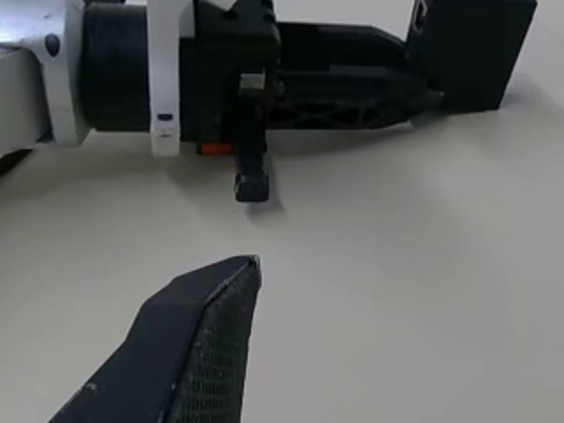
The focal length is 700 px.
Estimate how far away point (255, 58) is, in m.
0.239
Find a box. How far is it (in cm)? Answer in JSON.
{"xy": [477, 39], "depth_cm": 28.1}
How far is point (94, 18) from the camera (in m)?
0.240
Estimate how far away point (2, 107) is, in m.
0.232
